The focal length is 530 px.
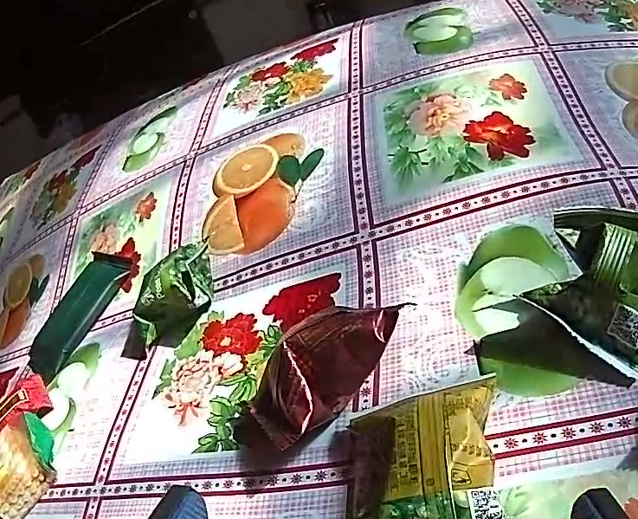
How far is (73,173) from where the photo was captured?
1.606 ft

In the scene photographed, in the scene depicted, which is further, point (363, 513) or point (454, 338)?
point (454, 338)

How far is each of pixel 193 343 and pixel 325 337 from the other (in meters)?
0.11

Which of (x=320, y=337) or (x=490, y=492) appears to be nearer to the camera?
(x=490, y=492)

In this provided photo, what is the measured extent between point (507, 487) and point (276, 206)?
0.667ft

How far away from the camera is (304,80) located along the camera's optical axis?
1.264 ft

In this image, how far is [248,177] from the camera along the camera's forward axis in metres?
0.33

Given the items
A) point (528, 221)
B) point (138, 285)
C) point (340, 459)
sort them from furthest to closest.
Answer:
1. point (138, 285)
2. point (528, 221)
3. point (340, 459)

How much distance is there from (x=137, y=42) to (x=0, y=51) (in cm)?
76.2

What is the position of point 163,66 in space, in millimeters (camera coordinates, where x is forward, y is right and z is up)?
(2353, -752, 933)

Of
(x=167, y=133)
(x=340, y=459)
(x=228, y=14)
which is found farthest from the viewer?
(x=228, y=14)

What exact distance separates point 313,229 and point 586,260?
0.14 m

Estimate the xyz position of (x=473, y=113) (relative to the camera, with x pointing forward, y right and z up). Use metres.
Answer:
(0.280, 0.083, 0.083)

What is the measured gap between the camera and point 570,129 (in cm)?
25.2

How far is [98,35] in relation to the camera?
221.1cm

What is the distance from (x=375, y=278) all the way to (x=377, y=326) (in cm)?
7.1

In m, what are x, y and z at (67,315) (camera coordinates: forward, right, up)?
(0.329, -0.171, -0.032)

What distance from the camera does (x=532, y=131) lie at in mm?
257

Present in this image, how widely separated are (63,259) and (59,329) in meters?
0.10

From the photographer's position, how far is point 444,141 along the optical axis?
0.896 ft

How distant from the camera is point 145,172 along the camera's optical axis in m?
0.40

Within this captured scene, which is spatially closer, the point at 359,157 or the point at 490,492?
the point at 490,492

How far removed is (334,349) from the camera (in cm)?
17.8
